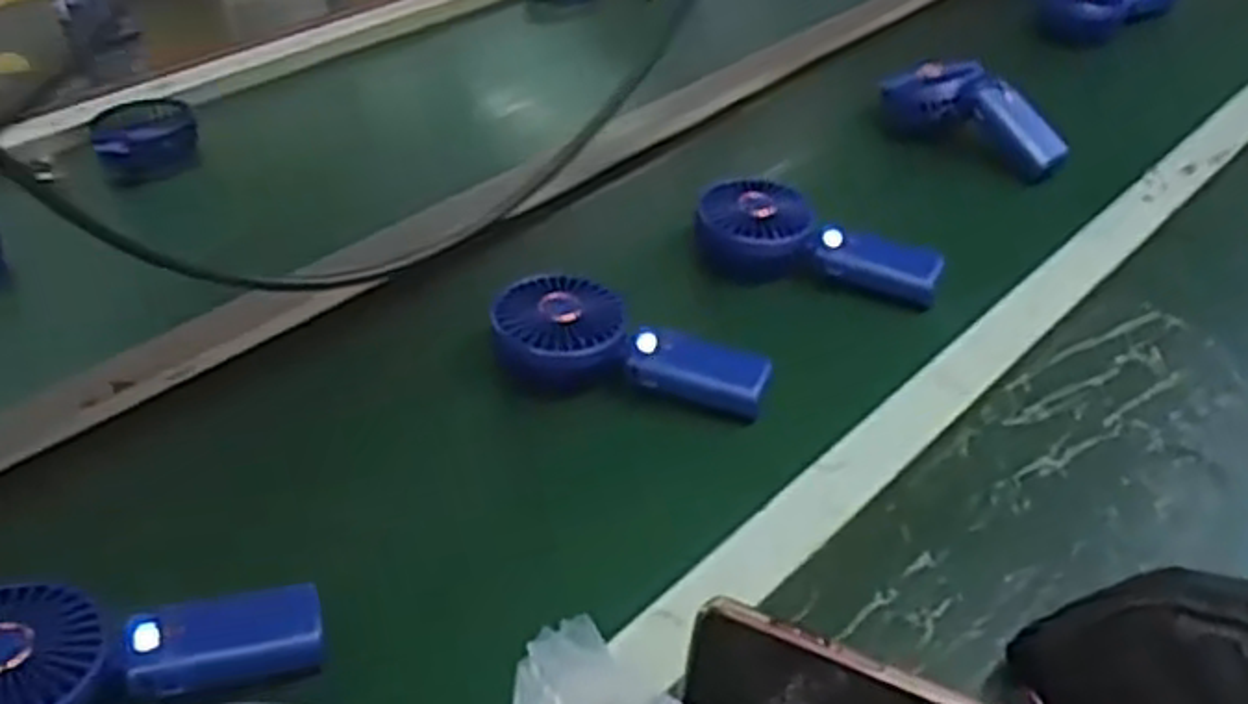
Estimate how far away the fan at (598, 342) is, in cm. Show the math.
Edges: (490, 322), (771, 365)
Actual span ≈ 18.5 cm
Apparent span = √((771 − 490)² + (365 − 322)²) = 284 px
Focal length ≈ 1140 px
Depth = focal length × actual span ÷ apparent span = 1140 × 18.5 ÷ 284 = 74.3 cm
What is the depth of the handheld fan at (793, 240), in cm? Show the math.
Edges: (693, 221), (945, 262)
Actual span ≈ 18.7 cm
Apparent span = √((945 − 693)² + (262 − 221)²) = 255 px
Depth = focal length × actual span ÷ apparent span = 1140 × 18.7 ÷ 255 = 83.6 cm
